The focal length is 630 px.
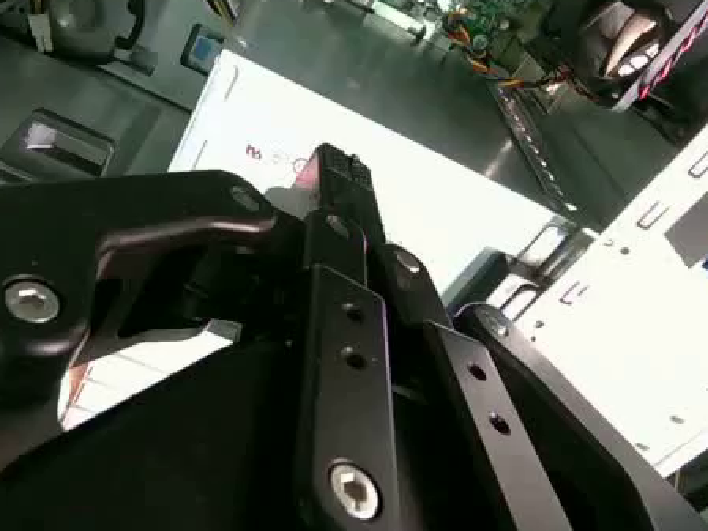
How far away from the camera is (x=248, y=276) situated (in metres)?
0.112

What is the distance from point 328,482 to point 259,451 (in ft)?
0.042

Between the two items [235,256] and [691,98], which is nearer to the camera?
[235,256]

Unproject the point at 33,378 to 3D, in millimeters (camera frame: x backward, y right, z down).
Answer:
(-66, -35, 13)

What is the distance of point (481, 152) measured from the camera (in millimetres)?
237

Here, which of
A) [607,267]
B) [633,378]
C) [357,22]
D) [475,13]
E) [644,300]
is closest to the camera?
[607,267]

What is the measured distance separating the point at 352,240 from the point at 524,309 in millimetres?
132

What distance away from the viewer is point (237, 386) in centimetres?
8.1

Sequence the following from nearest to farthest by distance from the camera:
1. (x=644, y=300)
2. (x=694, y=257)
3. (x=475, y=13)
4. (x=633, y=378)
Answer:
(x=475, y=13) < (x=694, y=257) < (x=644, y=300) < (x=633, y=378)

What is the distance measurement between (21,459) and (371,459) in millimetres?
36

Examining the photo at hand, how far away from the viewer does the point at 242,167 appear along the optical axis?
21.3cm

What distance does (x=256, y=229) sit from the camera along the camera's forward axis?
0.354 ft

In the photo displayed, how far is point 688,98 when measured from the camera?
0.199 metres

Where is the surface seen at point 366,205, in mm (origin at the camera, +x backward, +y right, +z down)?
(-142, 3, -14)

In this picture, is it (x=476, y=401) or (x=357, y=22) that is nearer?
(x=476, y=401)

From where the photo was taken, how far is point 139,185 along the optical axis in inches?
3.92

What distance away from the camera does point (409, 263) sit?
12.5 cm

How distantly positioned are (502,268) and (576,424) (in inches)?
5.33

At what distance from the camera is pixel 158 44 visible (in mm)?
331

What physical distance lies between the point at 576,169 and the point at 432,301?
0.171m

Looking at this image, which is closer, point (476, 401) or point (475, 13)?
point (476, 401)

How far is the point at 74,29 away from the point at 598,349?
0.420m

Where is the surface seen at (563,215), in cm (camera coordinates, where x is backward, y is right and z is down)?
(-22.9, 7.4, -1.8)
